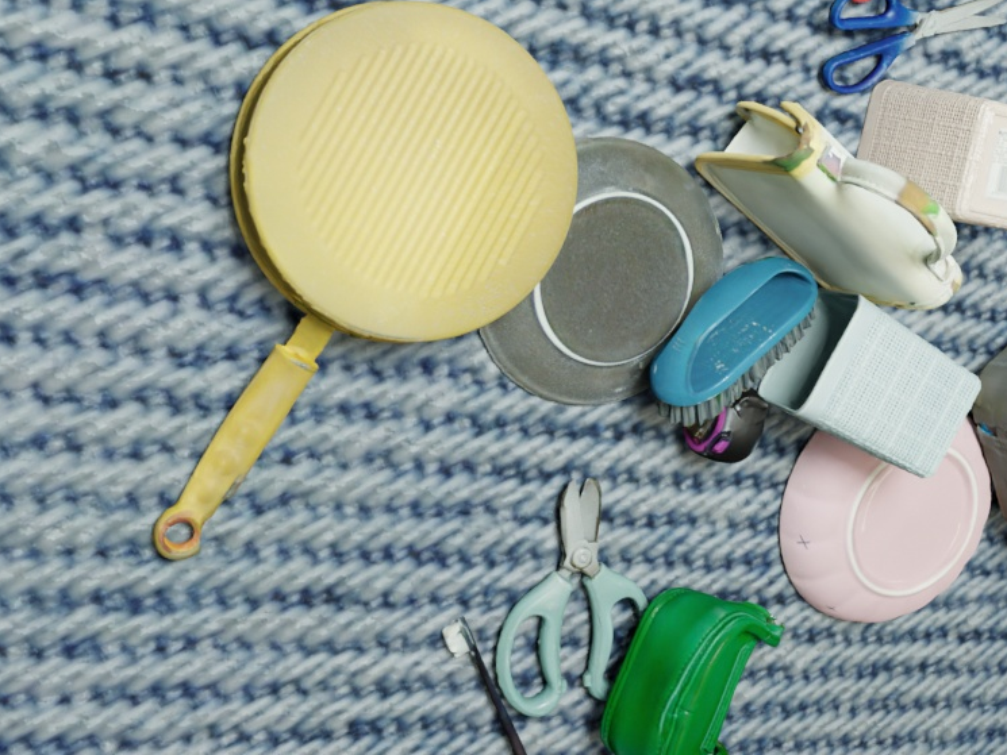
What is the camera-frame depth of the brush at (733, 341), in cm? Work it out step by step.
Edge pixels: (803, 266), (661, 412)
Actual span across the view ~ 13.3 cm
Span in pixels = sqrt((803 - 661)**2 + (412 - 266)**2) = 204 px
Focal length ~ 1240 px
Depth = focal length * actual span / span in pixels = 1240 * 13.3 / 204 = 80.8 cm
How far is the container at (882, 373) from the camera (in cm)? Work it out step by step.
Edge pixels: (797, 342), (957, 433)
Actual span across the view ~ 12.6 cm
Span in pixels = sqrt((957 - 797)**2 + (433 - 342)**2) = 184 px
Depth = focal length * actual span / span in pixels = 1240 * 12.6 / 184 = 84.9 cm
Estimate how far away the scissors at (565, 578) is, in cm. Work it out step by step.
Edge pixels: (598, 485), (505, 699)
Actual span across the view ~ 15.9 cm
Span in pixels = sqrt((598 - 505)**2 + (699 - 485)**2) = 233 px
Depth = focal length * actual span / span in pixels = 1240 * 15.9 / 233 = 84.6 cm
